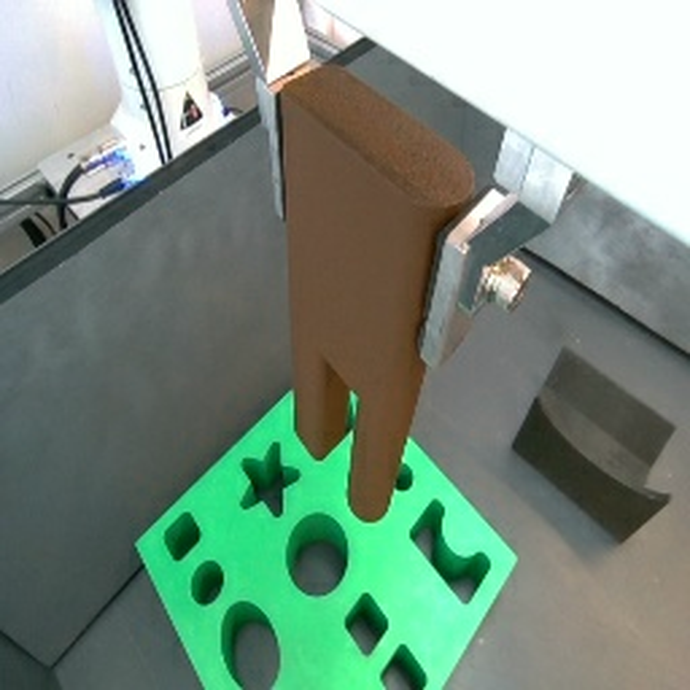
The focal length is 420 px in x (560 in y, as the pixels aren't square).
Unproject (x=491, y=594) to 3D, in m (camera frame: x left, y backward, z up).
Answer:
(-0.125, -0.338, -0.149)

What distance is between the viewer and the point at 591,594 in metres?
0.384

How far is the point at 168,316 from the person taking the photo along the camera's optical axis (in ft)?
1.327

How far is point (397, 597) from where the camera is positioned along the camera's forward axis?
337 mm

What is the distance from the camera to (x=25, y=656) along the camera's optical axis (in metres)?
0.343

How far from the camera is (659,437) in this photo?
16.98 inches

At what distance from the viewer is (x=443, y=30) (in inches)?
3.11

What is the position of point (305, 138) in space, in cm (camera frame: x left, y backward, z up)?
(0.9, -12.9, 4.8)

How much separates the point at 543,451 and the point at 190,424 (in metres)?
0.354

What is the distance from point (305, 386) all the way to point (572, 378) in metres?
0.385

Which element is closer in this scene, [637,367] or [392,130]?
[392,130]

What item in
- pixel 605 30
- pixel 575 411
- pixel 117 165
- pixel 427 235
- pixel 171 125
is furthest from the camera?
pixel 117 165

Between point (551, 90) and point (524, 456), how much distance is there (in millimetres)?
430

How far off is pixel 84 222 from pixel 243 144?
0.167 metres

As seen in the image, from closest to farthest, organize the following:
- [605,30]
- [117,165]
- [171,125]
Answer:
[605,30] → [171,125] → [117,165]

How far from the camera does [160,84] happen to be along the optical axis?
0.517 metres

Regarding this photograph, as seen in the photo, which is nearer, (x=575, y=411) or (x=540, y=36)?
(x=540, y=36)

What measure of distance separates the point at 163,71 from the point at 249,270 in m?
0.233

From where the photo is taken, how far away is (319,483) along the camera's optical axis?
382 mm

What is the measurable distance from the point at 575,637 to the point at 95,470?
17.15 inches

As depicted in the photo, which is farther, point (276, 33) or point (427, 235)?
point (276, 33)

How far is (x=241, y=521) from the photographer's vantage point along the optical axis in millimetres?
367

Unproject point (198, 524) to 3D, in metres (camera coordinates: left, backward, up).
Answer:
(0.121, -0.366, -0.115)
